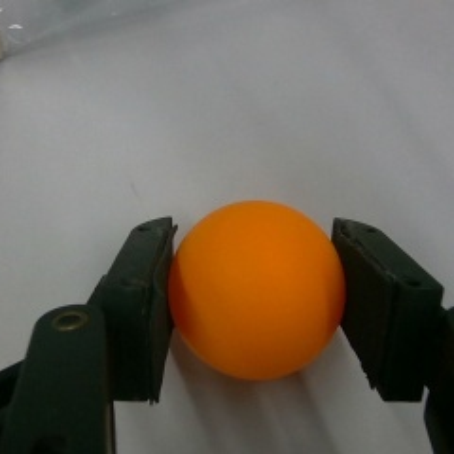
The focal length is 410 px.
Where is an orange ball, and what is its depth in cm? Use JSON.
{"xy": [256, 277], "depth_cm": 6.7}
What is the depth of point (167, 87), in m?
0.136
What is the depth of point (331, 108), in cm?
13.5
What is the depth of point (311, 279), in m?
0.068
